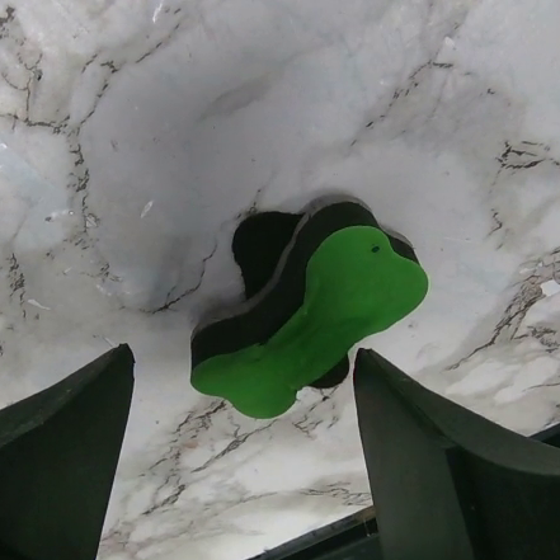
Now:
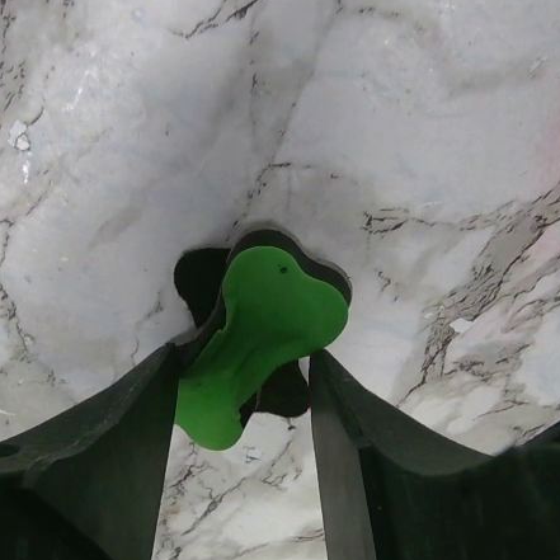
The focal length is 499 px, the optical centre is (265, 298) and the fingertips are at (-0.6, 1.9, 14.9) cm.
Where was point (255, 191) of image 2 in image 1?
[404, 90]
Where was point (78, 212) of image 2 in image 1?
[199, 73]
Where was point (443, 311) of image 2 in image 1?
[540, 269]
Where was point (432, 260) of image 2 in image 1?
[550, 210]
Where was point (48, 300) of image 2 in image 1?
[130, 176]
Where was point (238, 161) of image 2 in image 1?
[397, 50]
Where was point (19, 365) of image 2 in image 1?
[72, 249]
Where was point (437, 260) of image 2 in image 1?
[555, 211]
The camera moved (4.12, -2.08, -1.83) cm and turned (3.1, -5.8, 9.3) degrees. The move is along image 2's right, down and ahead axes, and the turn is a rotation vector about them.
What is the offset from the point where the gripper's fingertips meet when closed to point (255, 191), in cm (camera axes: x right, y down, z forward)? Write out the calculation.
In image 1: (404, 90)
Lens distortion: small
With the camera's turn undone = (404, 90) rotated by (-3.1, 5.8, -9.3) degrees = (422, 91)
Parallax in x = 422 - 255 = 167 px
Pixels from centre = 422 - 265 = 157 px
Depth = (focal length × move right - pixels from centre × move ahead) / parallax = (499 × 4.12 - 157 × (-1.83)) / 167 = (2055.88 - (-287.31)) / 167 = 2343.19 / 167 = 14.0 cm
Right of the camera = (x - centre x) × depth / focal length = (255 - 265) × 14.0 / 499 = -0.3 cm
Down from the camera = (y - centre y) × depth / focal length = (191 - 298) × 14.0 / 499 = -3.0 cm
Offset = (right, down, depth) - fingertips = (-0.3, -3.0, 14.0) - (-0.6, 1.9, 14.9) = (0.3, -4.9, -0.9) cm
Is that point where the fingertips would close? no
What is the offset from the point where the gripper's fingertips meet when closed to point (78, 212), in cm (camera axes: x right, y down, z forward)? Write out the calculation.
In image 1: (199, 73)
Lens distortion: small
With the camera's turn undone = (199, 73) rotated by (-3.1, 5.8, -9.3) degrees = (218, 116)
Parallax in x = 218 - 78 = 140 px
Pixels from centre = 218 - 265 = -47 px
Depth = (focal length × move right - pixels from centre × move ahead) / parallax = (499 × 4.12 - (-47) × (-1.83)) / 140 = (2055.88 - 86.01) / 140 = 1969.87 / 140 = 14.1 cm
Right of the camera = (x - centre x) × depth / focal length = (78 - 265) × 14.1 / 499 = -5.3 cm
Down from the camera = (y - centre y) × depth / focal length = (212 - 298) × 14.1 / 499 = -2.4 cm
Offset = (right, down, depth) - fingertips = (-5.3, -2.4, 14.1) - (-0.6, 1.9, 14.9) = (-4.7, -4.3, -0.8) cm
Is that point where the fingertips would close? no
